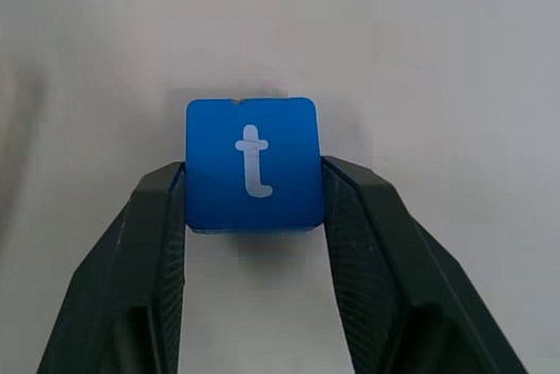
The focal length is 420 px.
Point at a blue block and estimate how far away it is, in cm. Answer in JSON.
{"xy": [253, 161], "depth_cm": 9.8}
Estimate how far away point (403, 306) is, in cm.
5.9
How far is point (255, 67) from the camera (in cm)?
13.2
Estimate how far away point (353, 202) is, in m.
0.075
